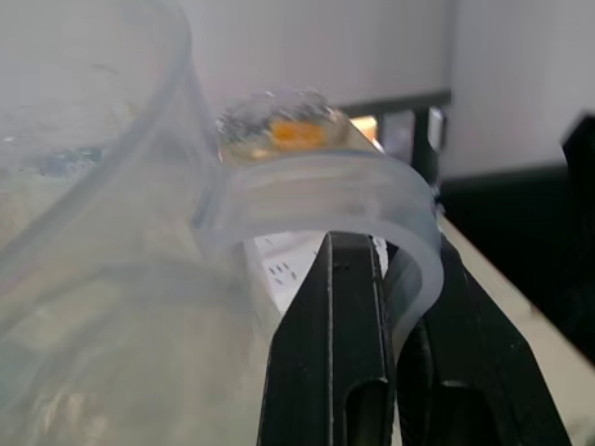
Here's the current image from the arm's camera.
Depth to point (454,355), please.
roughly 2.5 inches
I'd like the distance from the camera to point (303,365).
roughly 2.4 inches
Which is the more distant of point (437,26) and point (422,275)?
point (437,26)
